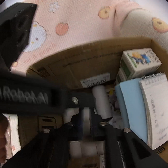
**Question:** Measure how much further back the brown cardboard box at pixel column 84, row 58 is relative to the blue notebook at pixel column 129, row 103.
**Answer:** 4.2 centimeters

**Question:** what depth is point column 137, row 143 at
**Answer:** 4.4 centimeters

**Question:** Can you tell how far the pink cartoon blanket at pixel column 78, row 19 is from the camera?
**Answer:** 26.2 centimeters

